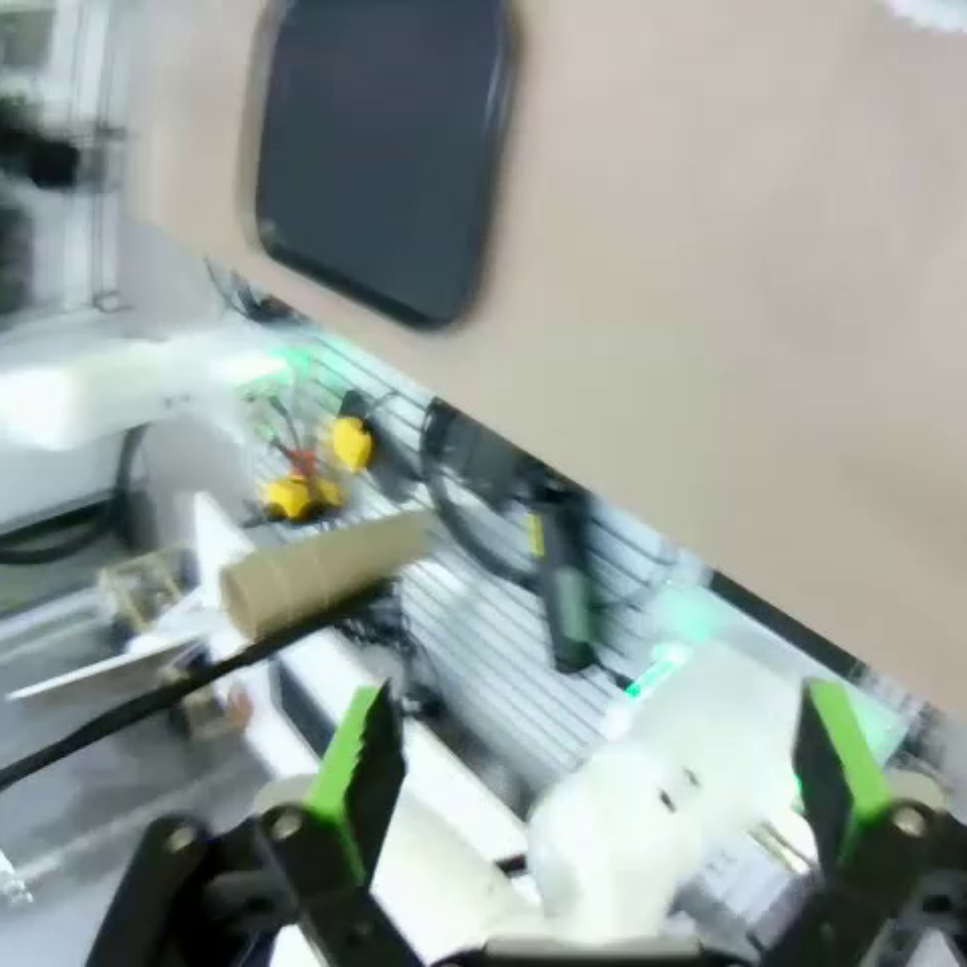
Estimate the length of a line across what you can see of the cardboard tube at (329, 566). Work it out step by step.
Actual span ≈ 7.5 cm
Edges: (316, 536), (344, 598)
Span in pixels = √((344 − 316)² + (598 − 536)²) = 68 px
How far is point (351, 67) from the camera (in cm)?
49.7
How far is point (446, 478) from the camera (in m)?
0.805
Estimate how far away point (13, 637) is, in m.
3.031
